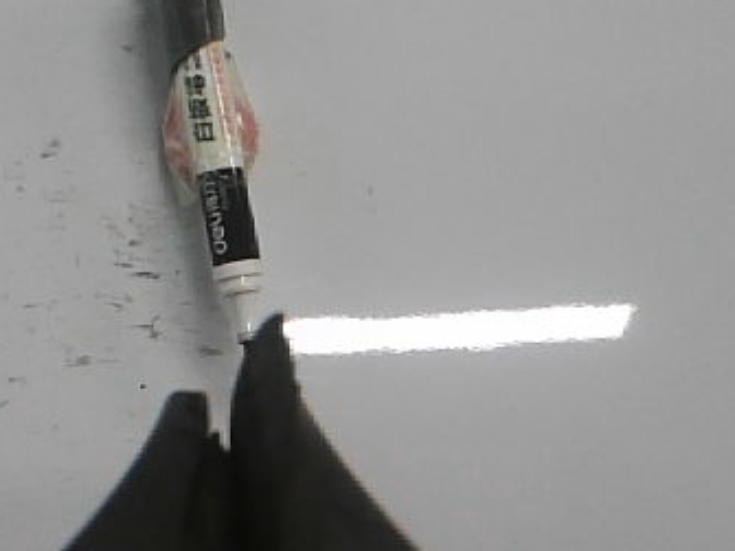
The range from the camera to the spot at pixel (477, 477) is 13 inches.
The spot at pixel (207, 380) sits 13 inches from the camera.
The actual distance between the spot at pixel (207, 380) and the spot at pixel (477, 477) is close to 3 inches.
